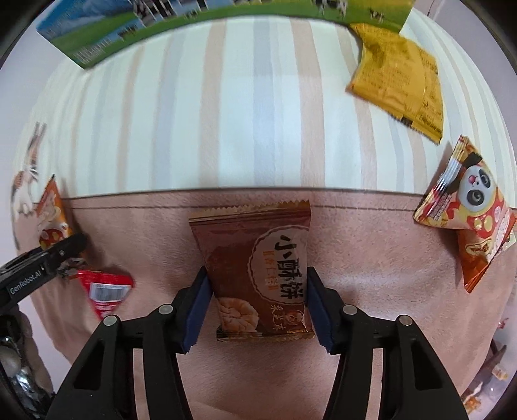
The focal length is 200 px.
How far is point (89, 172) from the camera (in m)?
0.15
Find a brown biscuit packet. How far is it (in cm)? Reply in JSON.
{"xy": [254, 248], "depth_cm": 9.2}
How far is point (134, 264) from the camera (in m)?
0.14
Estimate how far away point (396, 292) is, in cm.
11.5
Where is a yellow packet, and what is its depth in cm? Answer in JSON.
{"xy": [395, 76], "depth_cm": 9.1}
